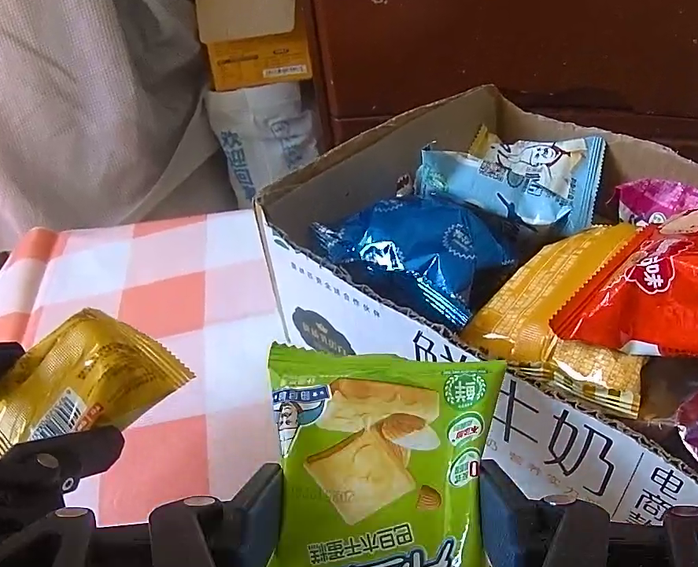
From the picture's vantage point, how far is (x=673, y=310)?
0.525ft

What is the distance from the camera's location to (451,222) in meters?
0.240

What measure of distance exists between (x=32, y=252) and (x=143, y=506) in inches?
9.57

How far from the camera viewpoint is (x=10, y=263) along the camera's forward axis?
0.388m

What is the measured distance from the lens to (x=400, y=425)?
138 millimetres

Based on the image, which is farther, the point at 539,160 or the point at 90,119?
the point at 90,119

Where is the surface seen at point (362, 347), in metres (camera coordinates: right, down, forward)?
(0.005, 0.026, 0.238)

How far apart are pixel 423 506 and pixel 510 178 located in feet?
0.563

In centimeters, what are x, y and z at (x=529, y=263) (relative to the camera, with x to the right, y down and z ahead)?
(7.3, -0.9, 23.1)

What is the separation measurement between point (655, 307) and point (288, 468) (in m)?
0.121

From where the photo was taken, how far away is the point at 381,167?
29.6 cm

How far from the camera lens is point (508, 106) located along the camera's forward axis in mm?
347

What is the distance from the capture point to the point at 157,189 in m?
0.719

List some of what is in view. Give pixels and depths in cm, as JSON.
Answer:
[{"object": "green snack packet", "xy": [379, 483], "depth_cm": 13.0}]

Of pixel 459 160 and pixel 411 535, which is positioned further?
pixel 459 160

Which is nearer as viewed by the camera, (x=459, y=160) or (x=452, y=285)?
(x=452, y=285)

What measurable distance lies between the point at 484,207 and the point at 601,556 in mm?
201

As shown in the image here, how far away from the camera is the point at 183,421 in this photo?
0.264m
